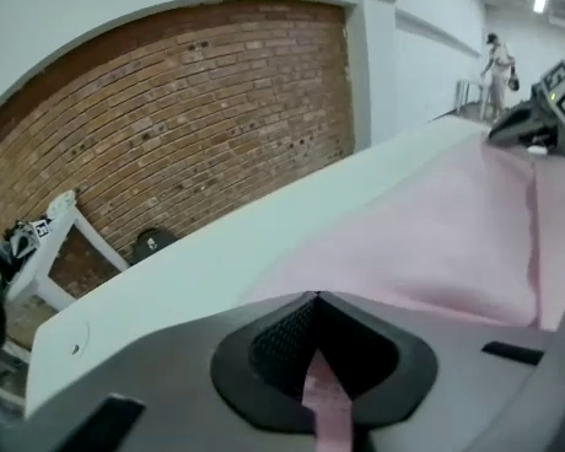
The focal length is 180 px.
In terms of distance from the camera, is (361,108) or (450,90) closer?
(361,108)

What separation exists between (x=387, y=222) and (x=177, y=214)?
123.8 centimetres

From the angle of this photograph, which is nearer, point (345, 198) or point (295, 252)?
point (295, 252)

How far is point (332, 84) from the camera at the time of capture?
44.25 inches

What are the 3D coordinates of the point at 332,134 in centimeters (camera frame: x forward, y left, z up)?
(138.1, -39.9, 76.1)

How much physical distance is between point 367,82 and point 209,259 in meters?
1.575

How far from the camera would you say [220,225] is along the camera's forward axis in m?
0.244

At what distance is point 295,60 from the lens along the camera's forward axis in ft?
3.034

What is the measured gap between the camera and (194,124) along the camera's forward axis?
2.984 feet

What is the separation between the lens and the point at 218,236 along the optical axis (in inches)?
9.03

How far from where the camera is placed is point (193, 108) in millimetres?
860

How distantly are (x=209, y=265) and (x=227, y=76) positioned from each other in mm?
1093

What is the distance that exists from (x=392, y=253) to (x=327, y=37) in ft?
5.090

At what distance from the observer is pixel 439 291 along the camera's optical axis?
0.110 meters

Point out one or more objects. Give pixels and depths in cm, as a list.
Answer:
- garment (448, 238): 13.5 cm

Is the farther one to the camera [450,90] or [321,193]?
[450,90]

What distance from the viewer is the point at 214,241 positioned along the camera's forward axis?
0.226 m

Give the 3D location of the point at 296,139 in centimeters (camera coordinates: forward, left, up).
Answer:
(126.0, -9.1, 63.1)
